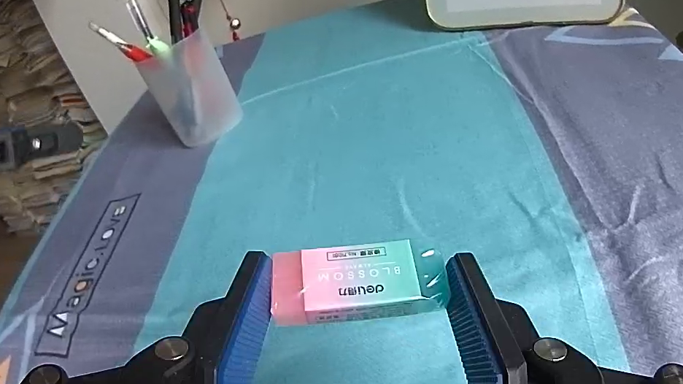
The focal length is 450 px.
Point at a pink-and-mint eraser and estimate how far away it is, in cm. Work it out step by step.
Pixel: (357, 282)
Endpoints: (354, 244), (362, 319)
Size in the image = √((362 - 354)² + (319 - 244)²) = 75 px
Physical size ≈ 2.1 cm
Depth = focal length × physical size / size in the image = 450 × 2.1 / 75 = 12.6 cm
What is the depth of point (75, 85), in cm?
94.2
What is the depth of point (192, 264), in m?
0.267
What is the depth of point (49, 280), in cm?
28.9
